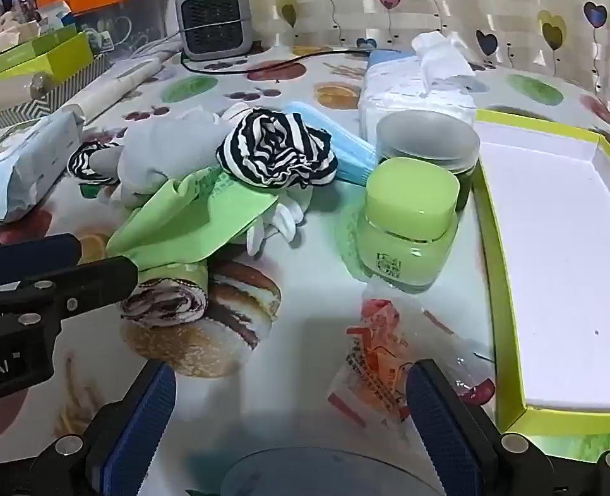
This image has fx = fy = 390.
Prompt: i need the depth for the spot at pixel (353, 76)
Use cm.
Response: 47.0 centimeters

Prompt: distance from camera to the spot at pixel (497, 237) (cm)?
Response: 20.3 centimeters

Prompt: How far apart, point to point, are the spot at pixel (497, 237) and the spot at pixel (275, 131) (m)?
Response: 0.145 meters

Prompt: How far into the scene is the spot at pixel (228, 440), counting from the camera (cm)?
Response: 16.4 centimeters

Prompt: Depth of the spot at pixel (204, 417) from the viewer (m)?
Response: 0.172 meters

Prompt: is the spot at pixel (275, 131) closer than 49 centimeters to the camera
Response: yes

